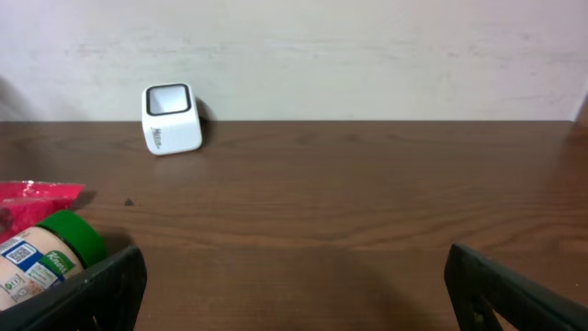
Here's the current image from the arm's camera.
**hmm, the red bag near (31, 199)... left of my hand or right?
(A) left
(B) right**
A

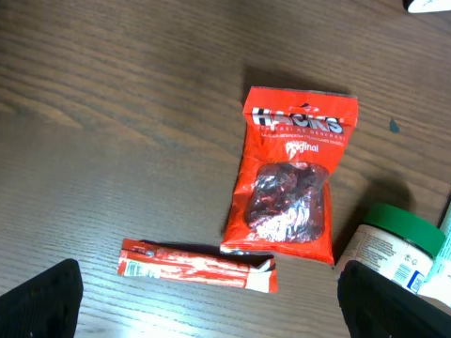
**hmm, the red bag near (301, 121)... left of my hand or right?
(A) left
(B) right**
B

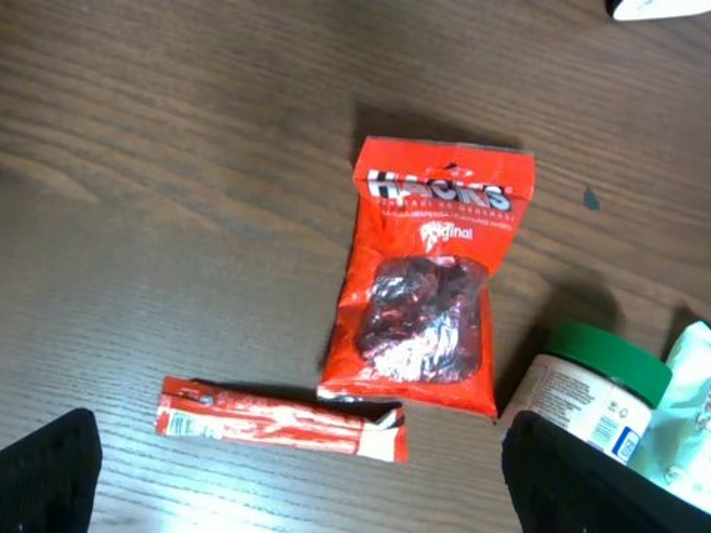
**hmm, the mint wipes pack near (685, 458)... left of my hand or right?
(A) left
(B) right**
B

